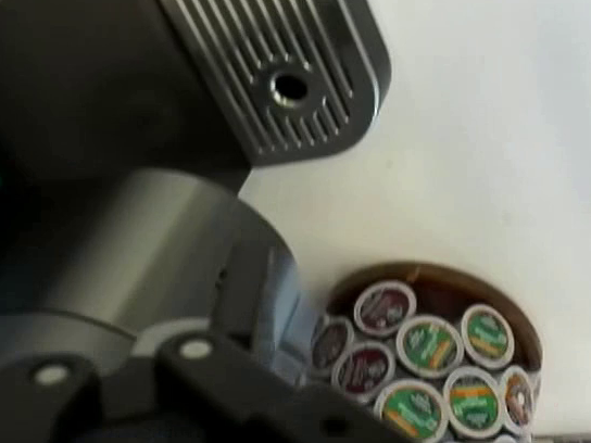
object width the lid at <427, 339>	4.9 centimetres
